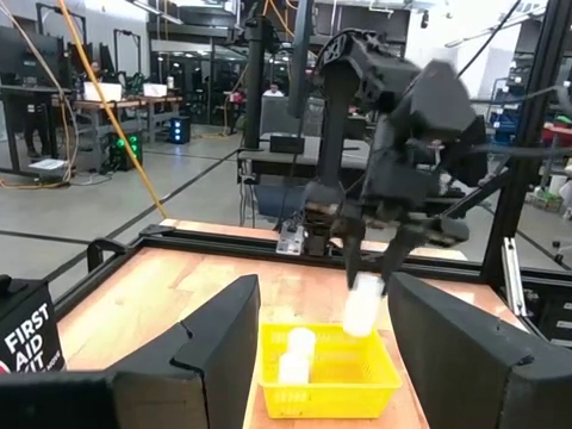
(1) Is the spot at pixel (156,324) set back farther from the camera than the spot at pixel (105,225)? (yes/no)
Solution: No
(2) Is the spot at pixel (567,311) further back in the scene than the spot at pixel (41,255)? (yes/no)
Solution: No
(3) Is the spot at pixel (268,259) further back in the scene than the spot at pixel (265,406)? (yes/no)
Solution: Yes
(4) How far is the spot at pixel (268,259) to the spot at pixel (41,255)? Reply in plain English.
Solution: The spot at pixel (268,259) and the spot at pixel (41,255) sit about 229.8cm from each other.
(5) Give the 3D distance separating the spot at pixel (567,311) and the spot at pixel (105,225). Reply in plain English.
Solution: The vector from the spot at pixel (567,311) to the spot at pixel (105,225) has a length of 303.6cm.
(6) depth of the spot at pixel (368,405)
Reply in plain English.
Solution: The camera's distance to the spot at pixel (368,405) comes out to 41.2cm.
